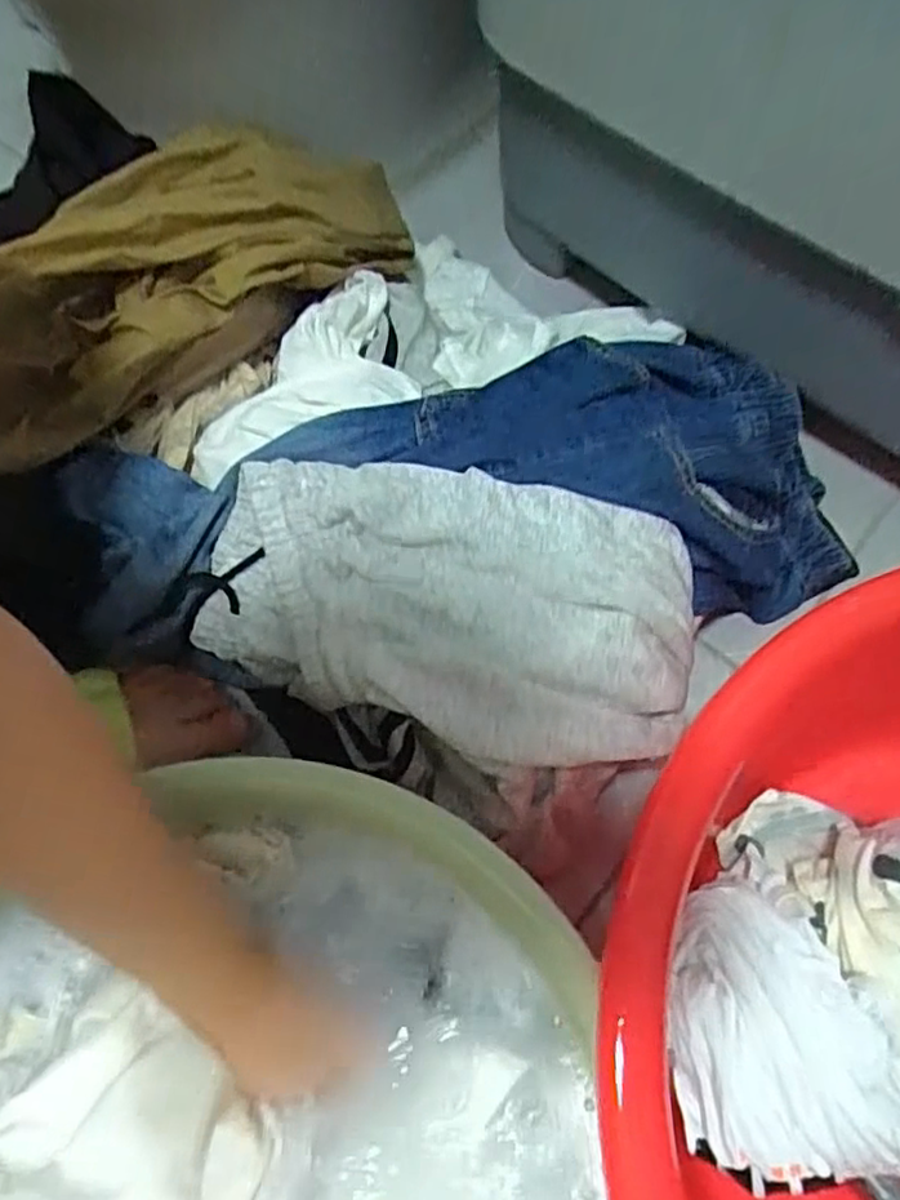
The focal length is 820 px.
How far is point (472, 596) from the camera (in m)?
0.457
